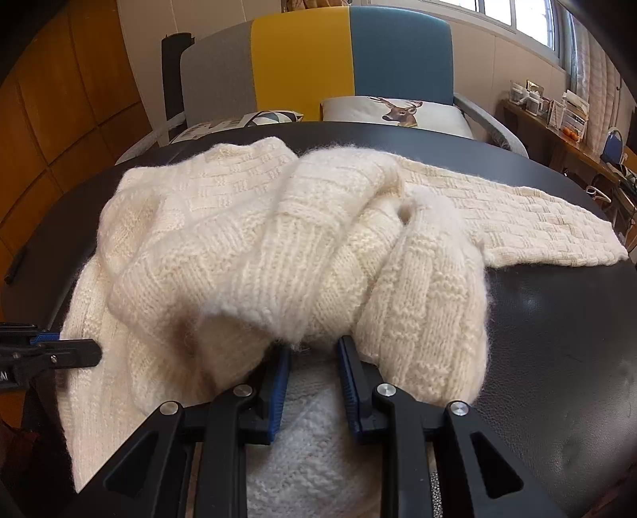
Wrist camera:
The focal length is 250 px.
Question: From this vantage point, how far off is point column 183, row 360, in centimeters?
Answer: 10.0

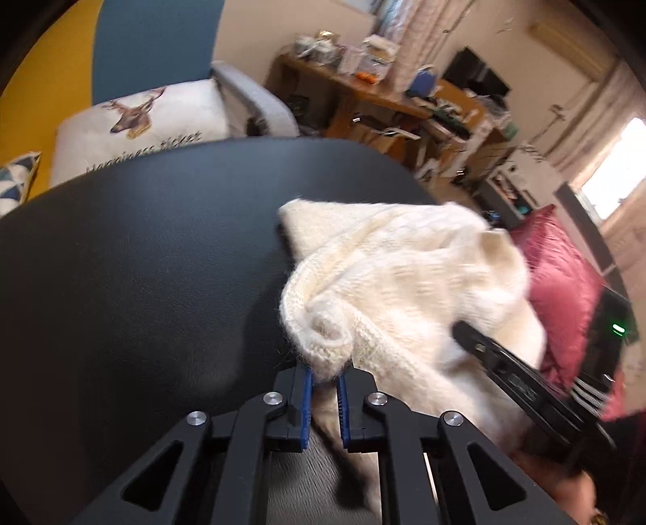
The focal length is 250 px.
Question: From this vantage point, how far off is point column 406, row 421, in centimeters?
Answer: 6.6

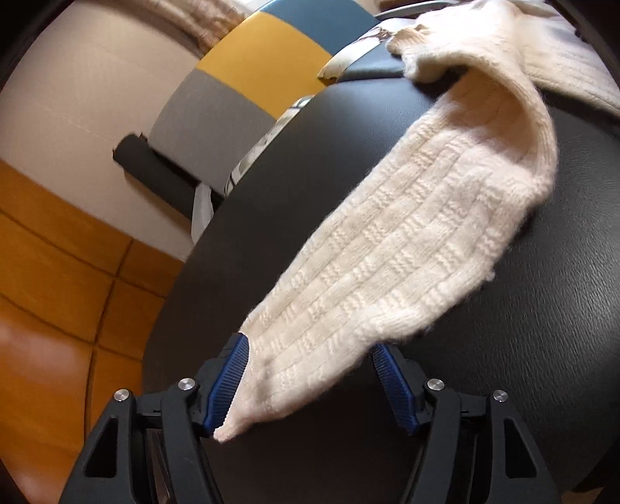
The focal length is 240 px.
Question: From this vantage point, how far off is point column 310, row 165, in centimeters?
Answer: 24.3

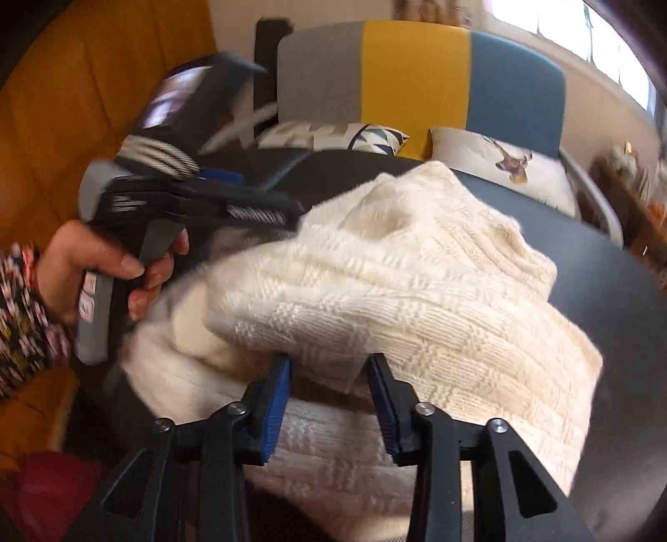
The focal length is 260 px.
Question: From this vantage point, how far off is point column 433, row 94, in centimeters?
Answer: 62.8

